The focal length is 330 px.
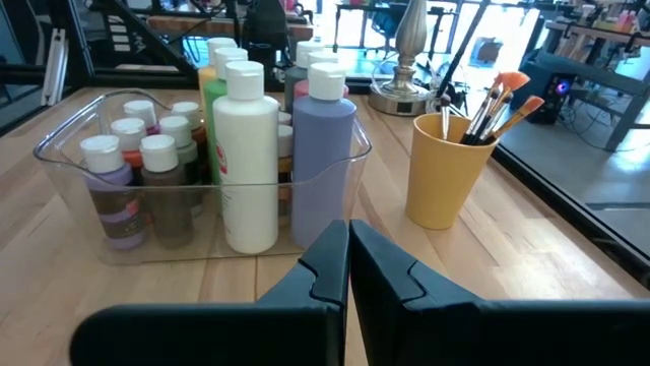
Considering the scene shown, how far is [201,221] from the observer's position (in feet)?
0.89

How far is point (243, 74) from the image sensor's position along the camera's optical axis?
222 mm

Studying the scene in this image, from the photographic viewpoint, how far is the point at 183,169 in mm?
281

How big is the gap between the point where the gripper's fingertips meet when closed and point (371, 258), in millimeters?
31

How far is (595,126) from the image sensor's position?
9.814 ft

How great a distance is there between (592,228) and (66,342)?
49.5 cm

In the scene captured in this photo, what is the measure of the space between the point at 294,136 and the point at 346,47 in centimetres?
465.7

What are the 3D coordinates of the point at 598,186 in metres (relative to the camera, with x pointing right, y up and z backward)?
(1.879, -0.050, -2.219)

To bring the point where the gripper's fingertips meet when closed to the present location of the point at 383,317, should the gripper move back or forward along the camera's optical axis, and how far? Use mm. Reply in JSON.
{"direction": "back", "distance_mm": 39}

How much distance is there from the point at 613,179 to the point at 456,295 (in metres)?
3.05

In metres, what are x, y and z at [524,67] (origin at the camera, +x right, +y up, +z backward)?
(2.060, 1.145, -3.338)

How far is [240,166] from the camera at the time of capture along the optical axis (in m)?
0.25

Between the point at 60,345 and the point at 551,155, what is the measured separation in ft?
10.21

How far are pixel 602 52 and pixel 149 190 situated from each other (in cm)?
410.6

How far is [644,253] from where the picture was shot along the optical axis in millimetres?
317

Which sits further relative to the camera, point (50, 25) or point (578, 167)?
point (578, 167)

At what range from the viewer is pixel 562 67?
3.03 metres

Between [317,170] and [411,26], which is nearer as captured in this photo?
[317,170]

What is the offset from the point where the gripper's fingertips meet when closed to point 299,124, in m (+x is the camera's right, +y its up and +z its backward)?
(-0.030, 0.060, -0.143)

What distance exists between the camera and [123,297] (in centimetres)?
25.8

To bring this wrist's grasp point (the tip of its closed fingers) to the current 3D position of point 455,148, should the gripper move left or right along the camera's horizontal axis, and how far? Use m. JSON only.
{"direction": "right", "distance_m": 0.106}

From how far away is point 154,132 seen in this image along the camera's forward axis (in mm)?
305

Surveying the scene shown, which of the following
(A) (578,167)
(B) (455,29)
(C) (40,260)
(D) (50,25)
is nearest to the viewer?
(C) (40,260)

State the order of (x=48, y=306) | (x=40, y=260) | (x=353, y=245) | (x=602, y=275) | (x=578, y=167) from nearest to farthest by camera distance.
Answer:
(x=353, y=245) < (x=48, y=306) < (x=40, y=260) < (x=602, y=275) < (x=578, y=167)

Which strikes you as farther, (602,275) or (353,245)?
(602,275)

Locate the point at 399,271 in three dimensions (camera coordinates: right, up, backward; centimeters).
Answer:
(1.6, -2.0, -7.0)

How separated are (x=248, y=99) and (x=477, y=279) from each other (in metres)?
0.25
